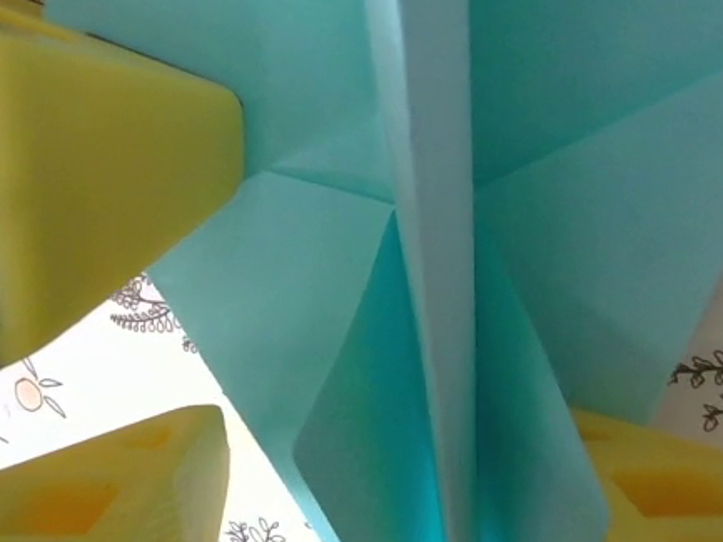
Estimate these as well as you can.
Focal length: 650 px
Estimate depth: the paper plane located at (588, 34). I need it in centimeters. 7.9
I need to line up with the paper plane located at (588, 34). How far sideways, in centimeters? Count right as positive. 2.7
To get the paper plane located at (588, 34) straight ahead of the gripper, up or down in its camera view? up
